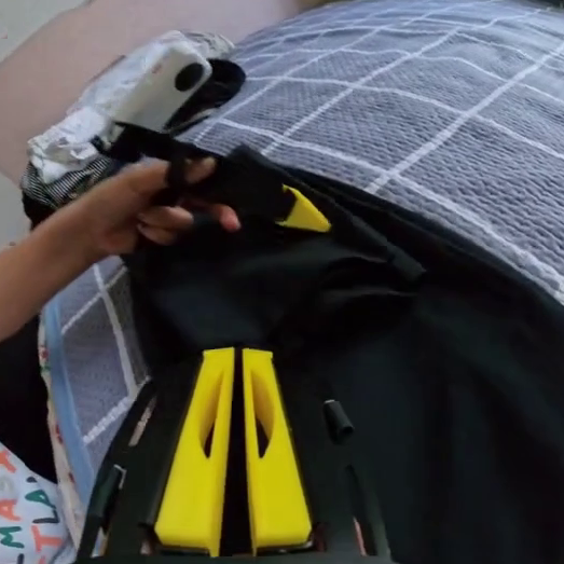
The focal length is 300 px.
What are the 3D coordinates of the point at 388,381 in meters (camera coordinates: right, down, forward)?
(0.069, 0.060, 0.181)

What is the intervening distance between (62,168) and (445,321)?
2.501 ft

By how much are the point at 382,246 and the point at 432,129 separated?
8.91 inches

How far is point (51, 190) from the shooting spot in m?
0.564

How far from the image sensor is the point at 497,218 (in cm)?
23.5

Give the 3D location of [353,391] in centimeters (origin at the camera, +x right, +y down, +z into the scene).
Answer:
(4.7, 6.8, 18.3)

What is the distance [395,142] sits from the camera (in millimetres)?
336

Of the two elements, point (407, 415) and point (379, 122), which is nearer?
point (407, 415)

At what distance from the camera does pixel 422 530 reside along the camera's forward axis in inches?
4.50

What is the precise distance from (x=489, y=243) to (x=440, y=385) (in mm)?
134

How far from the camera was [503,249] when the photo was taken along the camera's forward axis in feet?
0.712

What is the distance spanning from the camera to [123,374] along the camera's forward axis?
0.279 metres

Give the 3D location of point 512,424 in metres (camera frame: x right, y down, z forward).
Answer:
(0.137, 0.072, 0.135)

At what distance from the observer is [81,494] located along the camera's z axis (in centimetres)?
20.9

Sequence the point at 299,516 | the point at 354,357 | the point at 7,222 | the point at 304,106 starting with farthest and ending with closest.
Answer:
the point at 7,222
the point at 304,106
the point at 354,357
the point at 299,516

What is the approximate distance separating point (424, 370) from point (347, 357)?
5.2cm

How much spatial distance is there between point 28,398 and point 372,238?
24.92 inches

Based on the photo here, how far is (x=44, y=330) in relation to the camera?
397 millimetres

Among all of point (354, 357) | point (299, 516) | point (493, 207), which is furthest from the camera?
point (493, 207)

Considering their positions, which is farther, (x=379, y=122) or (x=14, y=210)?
(x=14, y=210)

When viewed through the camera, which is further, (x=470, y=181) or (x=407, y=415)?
(x=470, y=181)

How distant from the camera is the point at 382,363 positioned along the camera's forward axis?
0.190 metres

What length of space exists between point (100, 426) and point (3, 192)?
4.673ft
